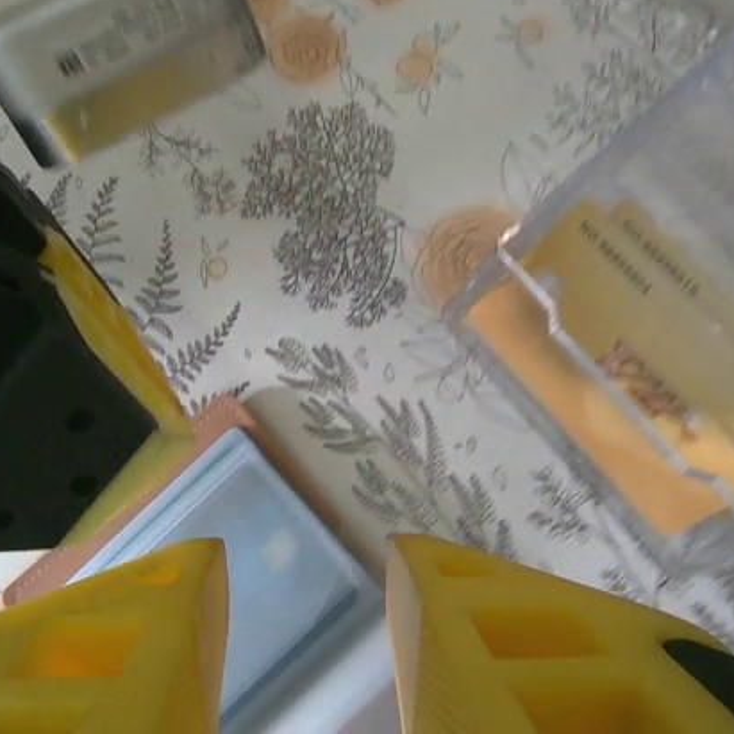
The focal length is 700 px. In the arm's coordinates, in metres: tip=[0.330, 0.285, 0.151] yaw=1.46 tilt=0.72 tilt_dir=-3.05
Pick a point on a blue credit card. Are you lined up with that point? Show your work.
Blue credit card: at (304, 599)
Spot straight below the gripper: (378, 523)
Error right in the picture ≈ -0.023 m
Error up in the picture ≈ -0.022 m
Picture right, in the arm's axes = (cos(yaw), sin(yaw)) = (cos(1.46), sin(1.46)) = (0.111, 0.994)
Picture up, in the arm's axes = (-sin(yaw), cos(yaw)) = (-0.994, 0.111)
Move = error right × picture right + error up × picture up = -0.023 × (0.111, 0.994) + (-0.022) × (-0.994, 0.111) = (0.019, -0.025) m
New position = tip + move = (0.330, 0.285) + (0.019, -0.025) = (0.349, 0.260) m
Distance to move = √(0.019² + (-0.025)²) = 0.031 m
Lined up (within 0.02 m)? 0.031 ≥ 0.02, so no
